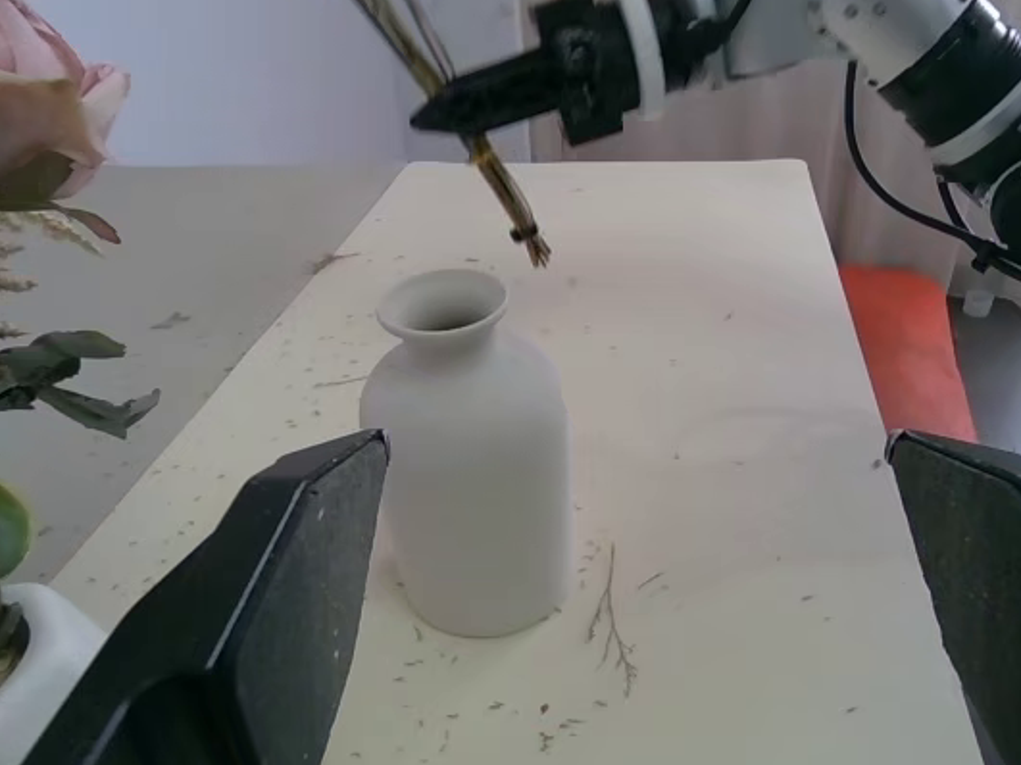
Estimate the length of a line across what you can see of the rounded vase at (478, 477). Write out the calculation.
Physical size ≈ 14.7 cm
Endpoints: (427, 274), (518, 631)
Apparent size = √((518 − 427)² + (631 − 274)²) = 368 px
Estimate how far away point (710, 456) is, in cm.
39.3
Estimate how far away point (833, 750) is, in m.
0.265
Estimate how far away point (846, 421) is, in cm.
41.0
